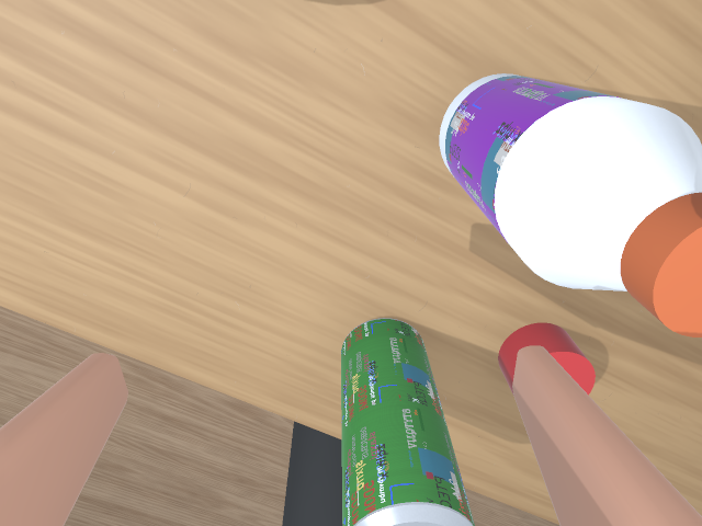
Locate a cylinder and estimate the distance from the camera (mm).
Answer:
(555, 345), 273 mm

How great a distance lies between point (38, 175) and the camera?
246 mm

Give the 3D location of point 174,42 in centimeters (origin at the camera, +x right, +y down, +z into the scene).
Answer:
(-8.3, -10.4, 22.0)

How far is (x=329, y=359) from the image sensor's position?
30.3 cm

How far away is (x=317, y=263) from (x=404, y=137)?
86 millimetres

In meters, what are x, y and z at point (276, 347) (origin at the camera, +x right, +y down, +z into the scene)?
(-0.047, 0.054, 0.298)

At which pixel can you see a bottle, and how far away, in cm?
(586, 189), 12.2 cm

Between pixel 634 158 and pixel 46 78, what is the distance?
25.1cm

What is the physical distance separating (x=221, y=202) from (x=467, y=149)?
0.443 feet

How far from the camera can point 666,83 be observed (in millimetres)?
234

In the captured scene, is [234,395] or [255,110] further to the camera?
[234,395]

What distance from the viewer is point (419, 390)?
0.23 metres

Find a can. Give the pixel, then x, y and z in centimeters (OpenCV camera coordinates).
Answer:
(395, 434), at (1.9, 7.4, 20.2)

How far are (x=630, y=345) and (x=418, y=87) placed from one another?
216 millimetres

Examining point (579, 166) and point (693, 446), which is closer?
point (579, 166)

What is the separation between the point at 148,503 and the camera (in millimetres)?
1348

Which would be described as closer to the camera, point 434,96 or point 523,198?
point 523,198

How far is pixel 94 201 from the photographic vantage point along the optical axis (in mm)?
253

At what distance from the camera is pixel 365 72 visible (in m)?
0.23

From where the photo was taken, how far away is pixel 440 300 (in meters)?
0.29
